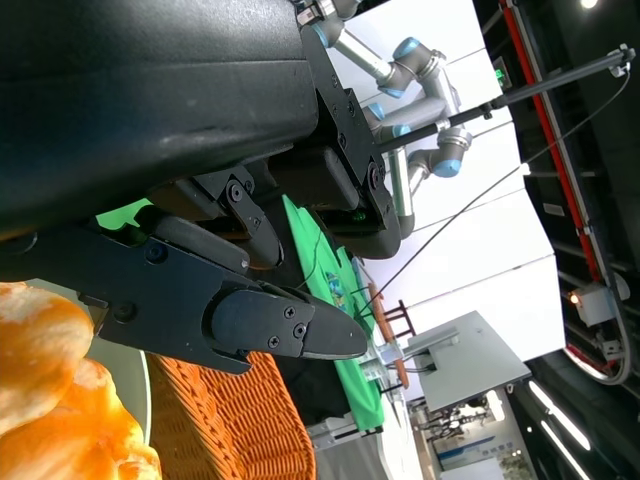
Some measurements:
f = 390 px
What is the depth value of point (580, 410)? Approximately 4.54 m.
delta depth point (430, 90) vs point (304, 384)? Depth difference is 0.68 m.
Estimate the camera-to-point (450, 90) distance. Its depth is about 1.68 m.
